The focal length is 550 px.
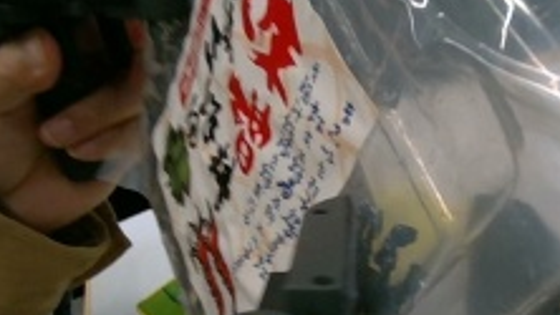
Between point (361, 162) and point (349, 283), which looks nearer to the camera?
point (349, 283)

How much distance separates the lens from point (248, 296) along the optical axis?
0.595 ft

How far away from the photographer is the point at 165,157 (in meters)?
0.224

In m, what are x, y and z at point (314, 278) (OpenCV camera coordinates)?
(0.005, 0.018, 0.081)

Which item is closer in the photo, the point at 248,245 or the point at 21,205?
the point at 248,245

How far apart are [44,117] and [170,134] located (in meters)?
0.090

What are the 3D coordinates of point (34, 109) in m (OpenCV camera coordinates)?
(-0.110, -0.021, 0.273)

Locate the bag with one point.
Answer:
(465, 114)

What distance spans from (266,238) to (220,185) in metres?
0.029

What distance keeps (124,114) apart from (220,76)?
0.110 meters

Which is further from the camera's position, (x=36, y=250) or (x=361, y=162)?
(x=36, y=250)

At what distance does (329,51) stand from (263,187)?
49 millimetres

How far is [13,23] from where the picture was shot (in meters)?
0.228

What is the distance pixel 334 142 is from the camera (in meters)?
0.142

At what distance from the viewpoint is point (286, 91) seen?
0.512 feet

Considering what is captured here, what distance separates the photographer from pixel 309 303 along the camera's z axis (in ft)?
0.256

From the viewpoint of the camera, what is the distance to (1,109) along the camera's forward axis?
0.864 feet

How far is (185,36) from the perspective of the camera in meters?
0.200
